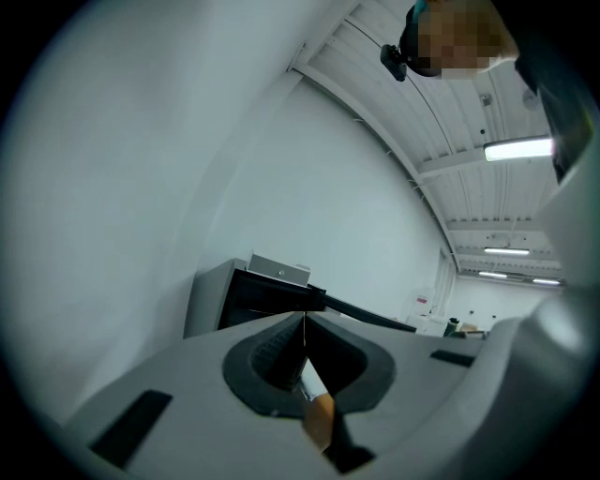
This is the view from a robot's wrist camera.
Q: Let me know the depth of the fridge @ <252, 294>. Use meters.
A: Roughly 0.506 meters from the viewpoint.
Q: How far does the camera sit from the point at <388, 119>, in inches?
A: 46.1 inches.
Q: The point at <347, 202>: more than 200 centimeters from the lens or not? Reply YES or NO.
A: NO
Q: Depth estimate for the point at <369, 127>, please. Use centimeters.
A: 127.2 centimeters.
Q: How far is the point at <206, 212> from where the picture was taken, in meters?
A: That's 0.656 meters.
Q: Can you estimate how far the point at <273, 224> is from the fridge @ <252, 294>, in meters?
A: They're about 0.470 meters apart.
